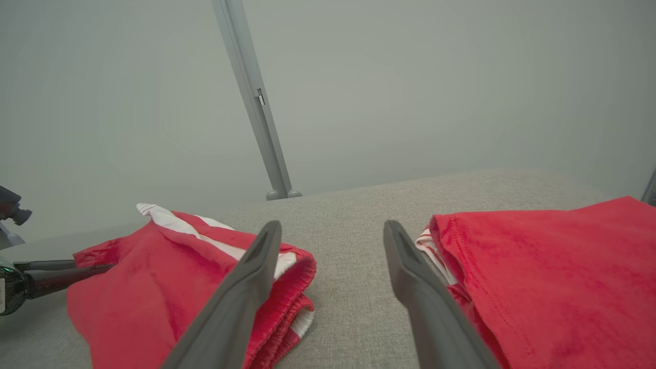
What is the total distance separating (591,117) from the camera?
0.570 metres

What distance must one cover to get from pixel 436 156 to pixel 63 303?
2.345 ft

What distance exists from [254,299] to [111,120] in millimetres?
811

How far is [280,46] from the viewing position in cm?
53.4

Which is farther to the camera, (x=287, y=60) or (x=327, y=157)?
(x=327, y=157)

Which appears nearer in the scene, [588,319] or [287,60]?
[588,319]

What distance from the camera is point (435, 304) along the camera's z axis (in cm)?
6.9

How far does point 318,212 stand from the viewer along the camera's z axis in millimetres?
334

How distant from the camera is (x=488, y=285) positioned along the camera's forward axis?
15.3cm

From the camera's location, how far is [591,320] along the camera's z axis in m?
0.119

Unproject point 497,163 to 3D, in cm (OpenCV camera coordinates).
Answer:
(44.2, -10.2, 64.0)

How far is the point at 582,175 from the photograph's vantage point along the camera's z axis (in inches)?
25.30

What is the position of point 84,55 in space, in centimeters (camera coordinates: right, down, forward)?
(-56.4, -34.5, 56.2)

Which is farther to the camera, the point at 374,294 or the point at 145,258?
the point at 145,258

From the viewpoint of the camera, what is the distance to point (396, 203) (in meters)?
0.326

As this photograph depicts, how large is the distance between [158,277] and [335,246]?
162 millimetres

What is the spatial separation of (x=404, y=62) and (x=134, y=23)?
1.940 ft

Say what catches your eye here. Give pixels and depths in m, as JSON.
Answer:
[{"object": "grey post", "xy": [256, 102], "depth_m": 0.611}]
